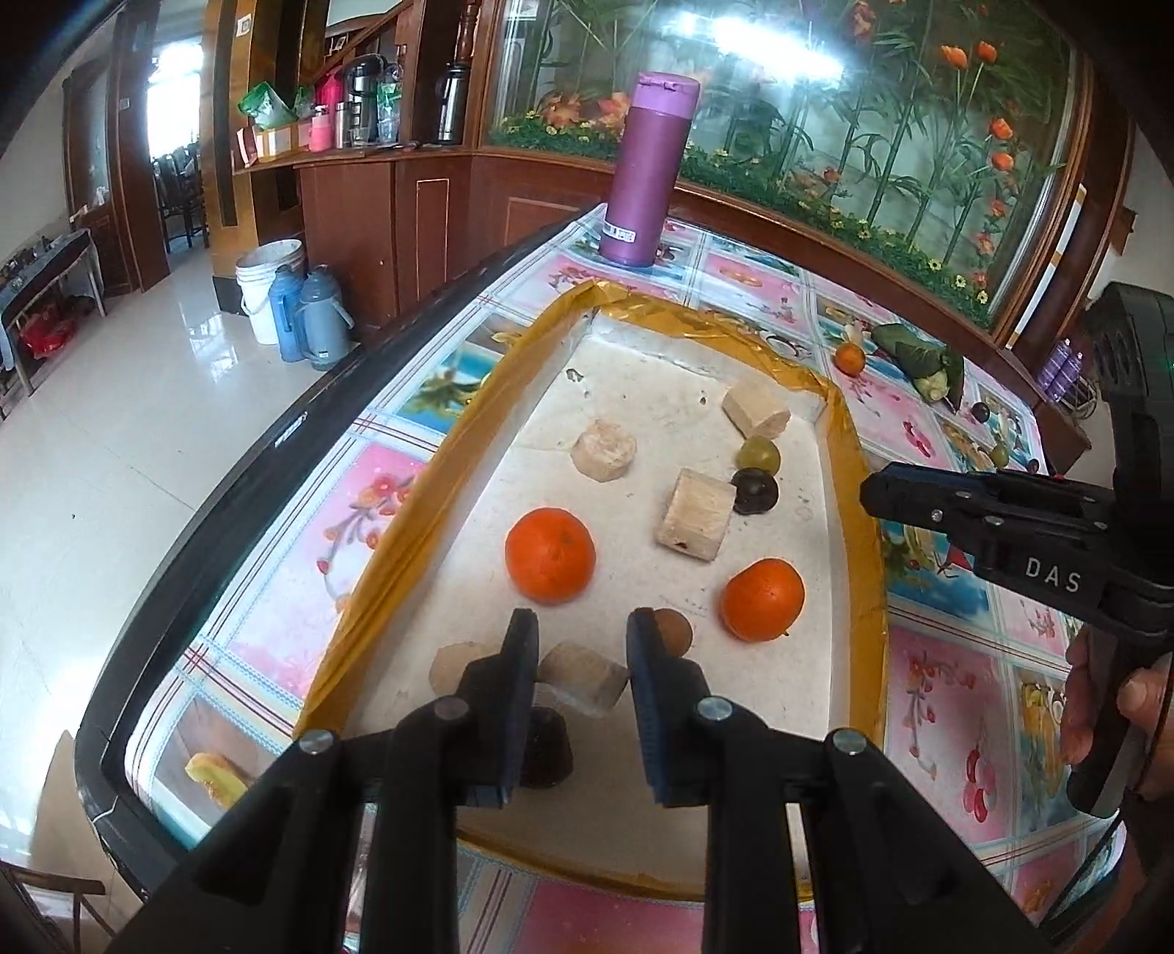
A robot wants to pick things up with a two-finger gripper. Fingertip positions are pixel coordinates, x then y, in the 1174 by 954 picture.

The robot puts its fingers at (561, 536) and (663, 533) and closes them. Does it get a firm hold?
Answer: No

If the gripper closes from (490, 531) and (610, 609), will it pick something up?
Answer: Yes

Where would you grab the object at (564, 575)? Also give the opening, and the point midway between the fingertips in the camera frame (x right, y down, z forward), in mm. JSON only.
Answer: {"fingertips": [[477, 554], [613, 584]], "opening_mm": 56, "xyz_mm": [-14, 25, 176]}

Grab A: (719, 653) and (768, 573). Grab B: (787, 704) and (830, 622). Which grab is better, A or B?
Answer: A

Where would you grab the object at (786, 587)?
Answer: [[742, 560], [773, 670]]

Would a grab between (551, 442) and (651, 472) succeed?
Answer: Yes

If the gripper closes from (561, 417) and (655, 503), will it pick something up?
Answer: No

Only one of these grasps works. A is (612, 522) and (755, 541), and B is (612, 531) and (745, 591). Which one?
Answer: A

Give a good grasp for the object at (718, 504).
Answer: [[636, 511], [735, 545]]

